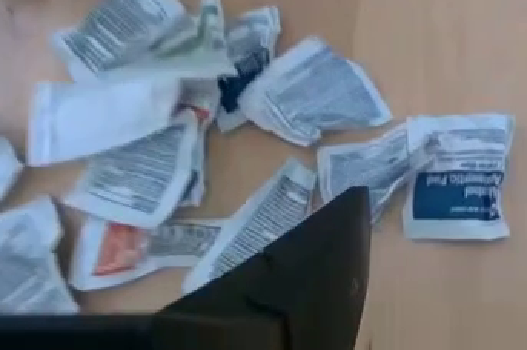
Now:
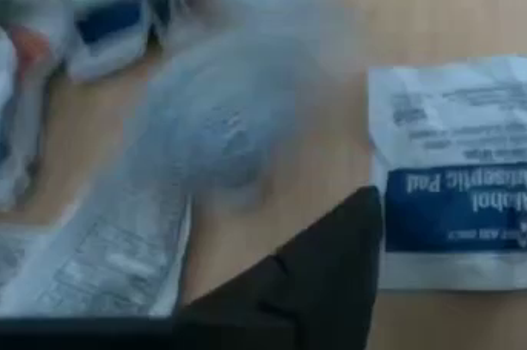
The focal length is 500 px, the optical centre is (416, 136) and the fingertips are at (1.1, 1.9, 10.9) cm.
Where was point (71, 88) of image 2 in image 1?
[220, 136]
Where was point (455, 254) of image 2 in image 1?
[453, 220]
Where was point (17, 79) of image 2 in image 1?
[197, 133]
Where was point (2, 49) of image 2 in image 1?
[189, 117]
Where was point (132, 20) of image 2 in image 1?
[252, 95]
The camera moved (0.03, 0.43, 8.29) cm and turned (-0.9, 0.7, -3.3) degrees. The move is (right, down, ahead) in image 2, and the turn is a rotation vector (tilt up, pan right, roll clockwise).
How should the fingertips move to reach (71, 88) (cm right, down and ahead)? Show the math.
Same point in image 1: (220, 136)
Lens distortion: small
Without the rotation = (220, 136) rotated by (0.9, -0.7, 3.3) degrees = (213, 117)
Shift in x = 213 - 71 = 142 px
Pixels from centre = 213 - 416 = -203 px
Depth = (focal length * move right - pixels from centre * move ahead) / shift = (500 * 0.03 - (-203) * 8.29) / 142 = (15 - (-1682.87)) / 142 = 1697.87 / 142 = 12.0 cm
Right of the camera = (x - centre x) * depth / focal length = (71 - 416) * 12.0 / 500 = -8.3 cm
Down from the camera = (y - centre y) * depth / focal length = (88 - 136) * 12.0 / 500 = -1.2 cm
From the fingertips = (right, down, depth) - fingertips = (-8.3, -1.2, 12.0) - (1.1, 1.9, 10.9) = (-9.4, -3.1, 1.1) cm
Between the fingers? no
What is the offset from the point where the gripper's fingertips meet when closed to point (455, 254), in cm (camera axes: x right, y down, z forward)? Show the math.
Same point in image 1: (453, 220)
Lens distortion: small
Without the rotation = (453, 220) rotated by (0.9, -0.7, 3.3) degrees = (442, 214)
Shift in y = 214 - 254 = -40 px
Pixels from centre = 214 - 136 = 78 px
Depth = (focal length * move down - pixels from centre * move ahead) / shift = (500 * 0.43 - 78 * 8.29) / (-40) = (215 - 646.62) / (-40) = -431.62 / (-40) = 10.8 cm
Right of the camera = (x - centre x) * depth / focal length = (455 - 416) * 10.8 / 500 = 0.8 cm
Down from the camera = (y - centre y) * depth / focal length = (254 - 136) * 10.8 / 500 = 2.5 cm
From the fingertips = (right, down, depth) - fingertips = (0.8, 2.5, 10.8) - (1.1, 1.9, 10.9) = (-0.3, 0.6, -0.1) cm
Between the fingers? yes
